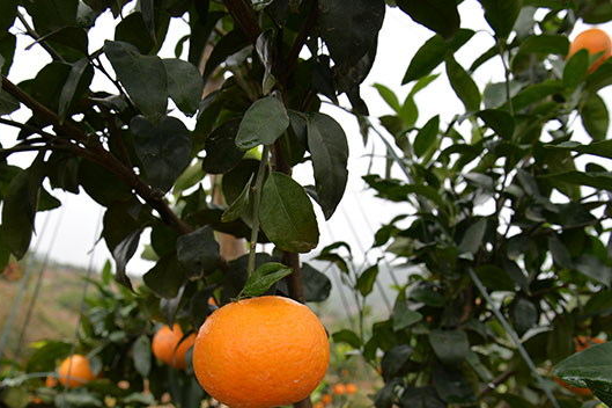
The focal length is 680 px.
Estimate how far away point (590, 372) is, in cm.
34.3
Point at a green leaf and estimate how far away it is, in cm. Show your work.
Location: (327, 160)
Opposite edges: (323, 114), (329, 218)
Span in the image = sqrt((329 - 323)**2 + (218 - 114)**2) = 104 px
Physical span ~ 5.7 cm
Depth = focal length * physical span / span in the image = 680 * 5.7 / 104 = 37.3 cm
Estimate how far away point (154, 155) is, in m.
0.390
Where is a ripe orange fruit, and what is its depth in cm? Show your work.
Location: (260, 352)
Opposite edges: (193, 362), (329, 344)
Span in the image = sqrt((329 - 193)**2 + (362 - 344)**2) = 137 px
Physical span ~ 7.5 cm
Depth = focal length * physical span / span in the image = 680 * 7.5 / 137 = 37.2 cm
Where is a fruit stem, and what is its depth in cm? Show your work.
Location: (257, 210)
Opposite edges: (249, 277), (264, 145)
Span in the image = sqrt((264 - 249)**2 + (277 - 145)**2) = 133 px
Physical span ~ 7.2 cm
Depth = focal length * physical span / span in the image = 680 * 7.2 / 133 = 36.8 cm
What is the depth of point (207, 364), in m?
0.373
